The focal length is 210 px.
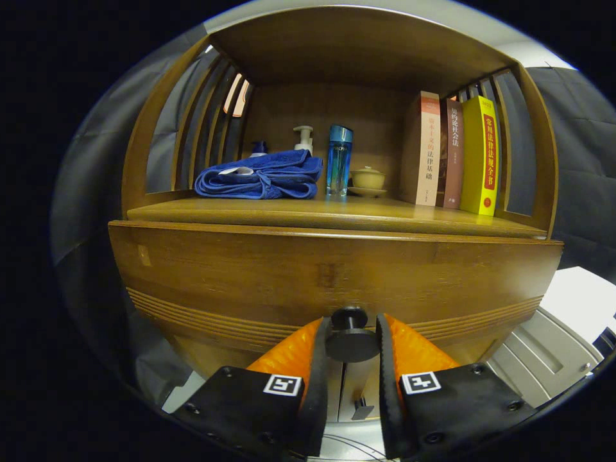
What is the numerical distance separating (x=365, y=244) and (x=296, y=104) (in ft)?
1.66

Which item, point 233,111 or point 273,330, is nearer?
point 273,330

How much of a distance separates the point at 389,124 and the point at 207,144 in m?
0.43

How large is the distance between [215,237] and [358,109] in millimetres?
501

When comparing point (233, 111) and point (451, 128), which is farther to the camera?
point (233, 111)

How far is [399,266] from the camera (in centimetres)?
14.3

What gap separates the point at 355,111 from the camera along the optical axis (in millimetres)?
446

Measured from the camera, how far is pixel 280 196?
0.28m

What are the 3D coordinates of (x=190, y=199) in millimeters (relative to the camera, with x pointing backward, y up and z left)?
(-284, 55, 184)

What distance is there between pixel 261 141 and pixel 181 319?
0.45 m

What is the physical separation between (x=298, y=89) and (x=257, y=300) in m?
0.57

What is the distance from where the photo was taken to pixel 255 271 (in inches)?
6.10

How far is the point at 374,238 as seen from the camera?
14.1cm

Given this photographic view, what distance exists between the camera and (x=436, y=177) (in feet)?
1.02

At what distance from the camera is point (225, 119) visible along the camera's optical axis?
37.3cm

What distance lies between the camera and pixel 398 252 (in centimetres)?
14.1

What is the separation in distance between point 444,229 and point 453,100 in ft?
1.21

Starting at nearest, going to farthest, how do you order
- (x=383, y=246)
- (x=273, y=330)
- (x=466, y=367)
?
(x=466, y=367)
(x=383, y=246)
(x=273, y=330)

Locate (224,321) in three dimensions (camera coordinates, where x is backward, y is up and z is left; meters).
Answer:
(-0.171, -0.094, 0.083)

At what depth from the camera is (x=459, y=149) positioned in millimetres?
294

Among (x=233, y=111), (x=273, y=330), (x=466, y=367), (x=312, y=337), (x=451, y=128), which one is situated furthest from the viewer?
(x=233, y=111)

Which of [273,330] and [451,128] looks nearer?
[273,330]

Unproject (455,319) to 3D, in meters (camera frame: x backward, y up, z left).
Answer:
(-0.147, -0.099, -0.138)
